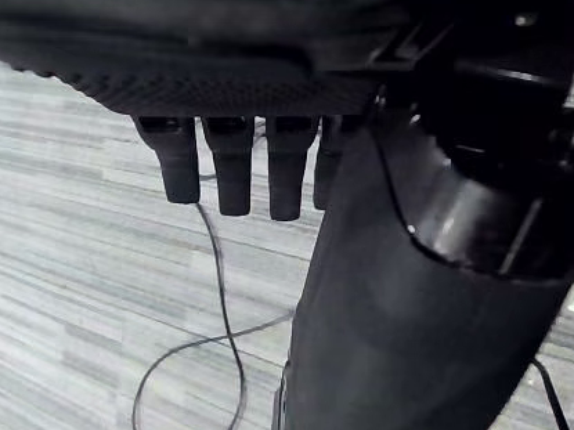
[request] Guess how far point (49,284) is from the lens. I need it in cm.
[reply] 97.6
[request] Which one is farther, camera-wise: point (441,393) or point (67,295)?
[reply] point (67,295)
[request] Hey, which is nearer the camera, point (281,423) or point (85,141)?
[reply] point (281,423)
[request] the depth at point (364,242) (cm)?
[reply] 6.6
